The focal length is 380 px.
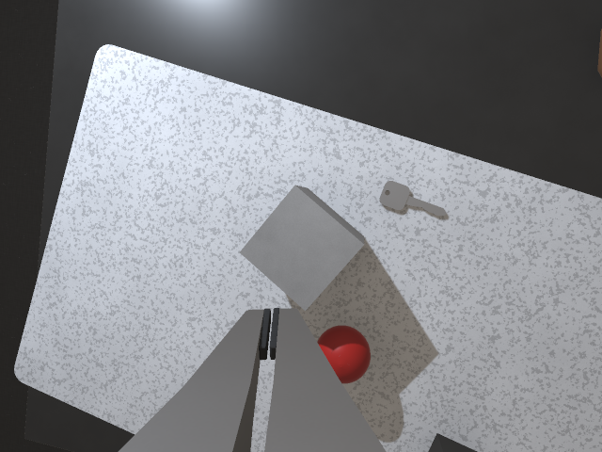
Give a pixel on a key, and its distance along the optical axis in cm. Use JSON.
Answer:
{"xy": [403, 199], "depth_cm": 29.6}

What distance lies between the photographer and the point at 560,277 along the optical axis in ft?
0.936

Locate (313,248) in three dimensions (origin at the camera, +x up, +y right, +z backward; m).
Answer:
(-0.015, 0.008, -0.252)

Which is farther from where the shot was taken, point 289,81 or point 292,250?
point 289,81

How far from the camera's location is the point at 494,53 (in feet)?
0.927

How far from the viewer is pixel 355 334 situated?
11.19 inches

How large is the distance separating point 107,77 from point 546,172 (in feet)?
1.202

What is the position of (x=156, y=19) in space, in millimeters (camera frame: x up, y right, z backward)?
(175, -122, -322)

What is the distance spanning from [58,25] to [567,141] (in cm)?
43.0

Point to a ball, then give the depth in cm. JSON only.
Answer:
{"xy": [345, 352], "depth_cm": 27.3}

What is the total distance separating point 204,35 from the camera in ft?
1.038

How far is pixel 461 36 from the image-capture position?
285 millimetres

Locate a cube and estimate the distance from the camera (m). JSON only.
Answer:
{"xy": [303, 246], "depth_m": 0.253}

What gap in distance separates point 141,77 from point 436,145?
25.3 cm

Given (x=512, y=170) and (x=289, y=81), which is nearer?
(x=512, y=170)

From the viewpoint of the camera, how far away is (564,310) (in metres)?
0.286

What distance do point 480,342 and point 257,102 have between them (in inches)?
10.30

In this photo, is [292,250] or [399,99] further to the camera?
[399,99]

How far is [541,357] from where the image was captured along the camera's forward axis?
291 millimetres

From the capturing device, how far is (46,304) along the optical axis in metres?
0.357
